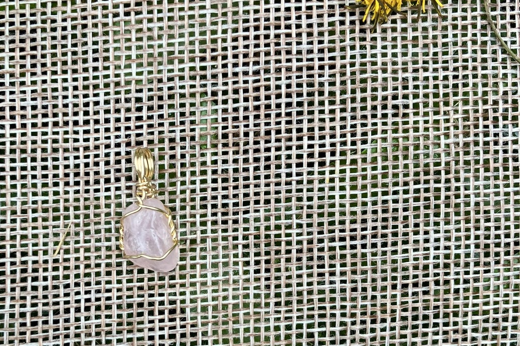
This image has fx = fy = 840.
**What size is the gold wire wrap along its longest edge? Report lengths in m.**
0.029 m.

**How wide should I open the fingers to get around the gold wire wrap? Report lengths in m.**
0.012 m.

